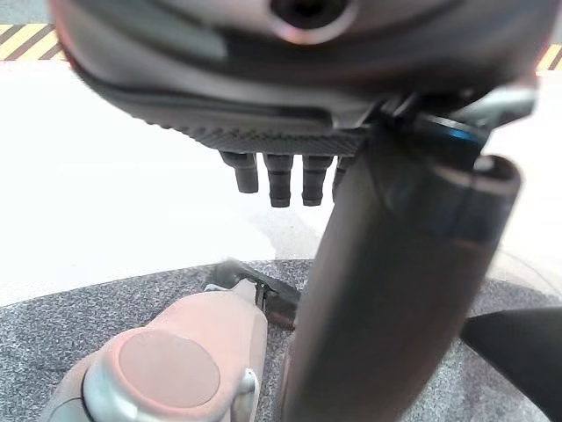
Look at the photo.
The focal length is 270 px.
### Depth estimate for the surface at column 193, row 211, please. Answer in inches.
19.0

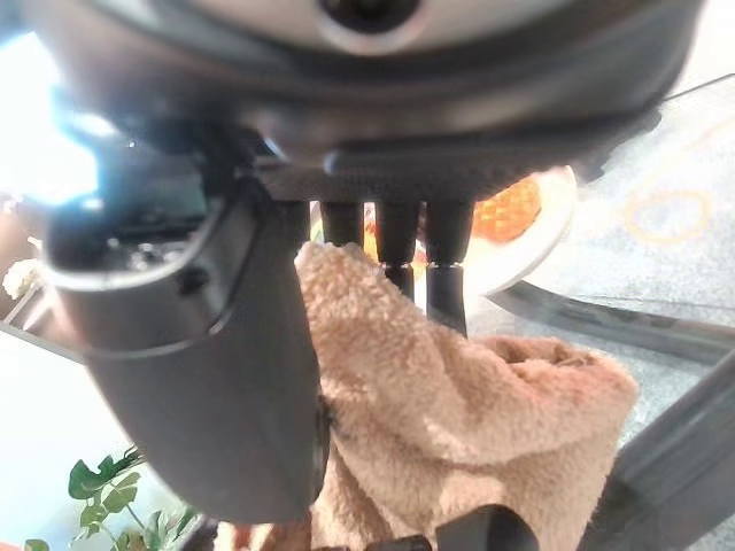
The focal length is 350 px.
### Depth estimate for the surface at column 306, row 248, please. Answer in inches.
3.5

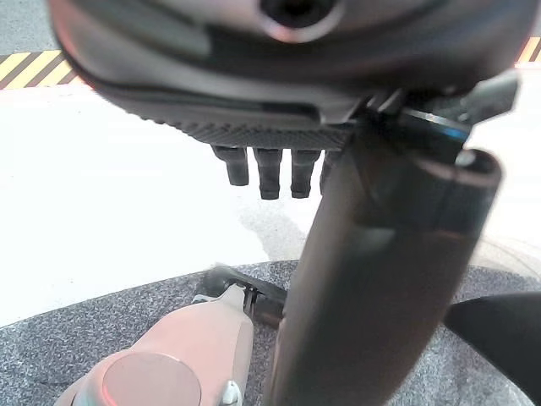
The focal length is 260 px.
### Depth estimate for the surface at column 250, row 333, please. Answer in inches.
11.2

